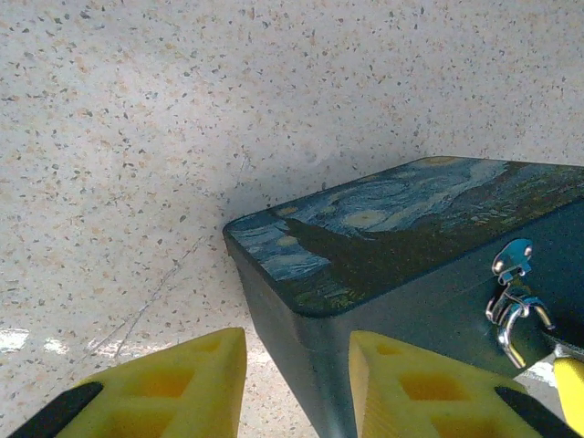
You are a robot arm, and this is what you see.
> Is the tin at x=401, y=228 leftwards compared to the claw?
No
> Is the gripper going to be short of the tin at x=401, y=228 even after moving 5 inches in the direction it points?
No
